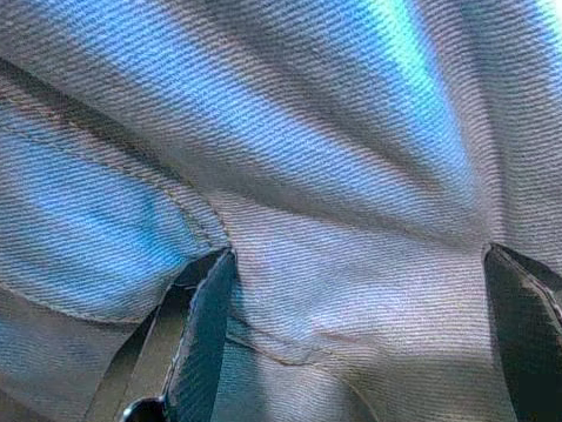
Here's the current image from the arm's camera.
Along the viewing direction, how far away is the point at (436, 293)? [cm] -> ~10.6 centimetres
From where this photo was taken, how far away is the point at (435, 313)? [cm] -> ~10.6 centimetres
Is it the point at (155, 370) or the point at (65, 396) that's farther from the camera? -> The point at (65, 396)
